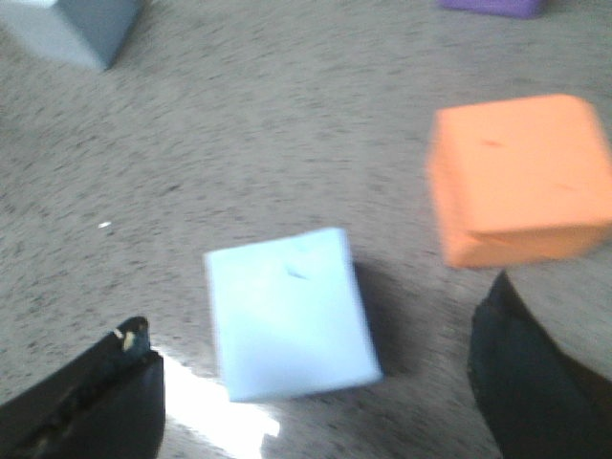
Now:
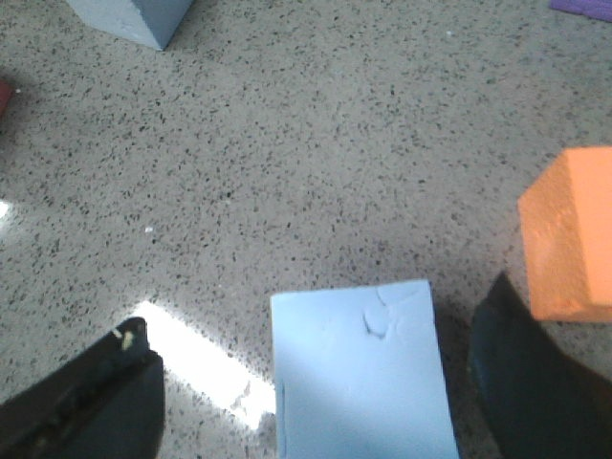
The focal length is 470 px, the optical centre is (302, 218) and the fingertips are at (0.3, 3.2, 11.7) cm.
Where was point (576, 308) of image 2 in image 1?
[473, 243]
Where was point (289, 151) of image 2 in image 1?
[226, 145]
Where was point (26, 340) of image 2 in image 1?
out of view
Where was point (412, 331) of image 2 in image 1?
[328, 269]
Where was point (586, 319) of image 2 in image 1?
[488, 258]
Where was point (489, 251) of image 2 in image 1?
[406, 214]
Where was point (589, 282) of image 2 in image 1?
[475, 216]
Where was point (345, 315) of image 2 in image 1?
[271, 262]
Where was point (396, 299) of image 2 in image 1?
[313, 245]
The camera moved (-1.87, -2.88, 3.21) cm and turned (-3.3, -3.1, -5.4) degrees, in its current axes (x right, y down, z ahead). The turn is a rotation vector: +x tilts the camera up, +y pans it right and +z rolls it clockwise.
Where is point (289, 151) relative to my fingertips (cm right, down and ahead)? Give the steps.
Match in image 1: (226, 145)
Lens distortion: small
Without the rotation = (226, 145) rotated by (3.3, 3.1, 5.4) degrees = (260, 112)
Shift in y = 112 - 151 = -39 px
Pixels from centre = 112 - 218 = -106 px
Depth = (focal length * move down - pixels from centre * move ahead) / shift = (470 * (-2.88) - (-106) * 3.21) / (-39) = (-1353.6 - (-340.26)) / (-39) = -1013.34 / (-39) = 26.0 cm
Right of the camera = (x - centre x) * depth / focal length = (289 - 302) * 26.0 / 470 = -0.7 cm
Down from the camera = (y - centre y) * depth / focal length = (151 - 218) * 26.0 / 470 = -3.7 cm
From the fingertips = (right, down, depth) - fingertips = (-0.7, -3.7, 26.0) - (0.3, 3.2, 11.7) = (-1.0, -6.9, 14.3) cm
Would the fingertips close on that exact spot? no
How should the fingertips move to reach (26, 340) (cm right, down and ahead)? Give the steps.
Match in image 1: out of view, so can't triangulate
Depth by eye: about 24.3 cm
Right of the camera: about -14.1 cm
Down from the camera: about 6.3 cm
From the fingertips = (right, down, depth) - fingertips = (-14.1, 6.3, 24.3) - (0.3, 3.2, 11.7) = (-14.4, 3.1, 12.6) cm
Would the fingertips close on that exact spot? no
